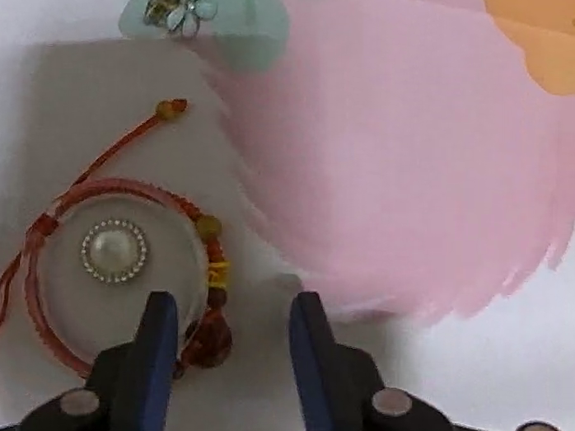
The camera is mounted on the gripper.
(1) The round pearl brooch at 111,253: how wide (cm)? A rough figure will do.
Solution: 2 cm
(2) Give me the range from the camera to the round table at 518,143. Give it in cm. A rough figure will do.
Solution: 13 cm
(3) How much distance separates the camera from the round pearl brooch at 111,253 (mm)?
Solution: 142 mm
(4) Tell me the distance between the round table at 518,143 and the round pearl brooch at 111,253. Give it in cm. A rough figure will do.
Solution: 12 cm
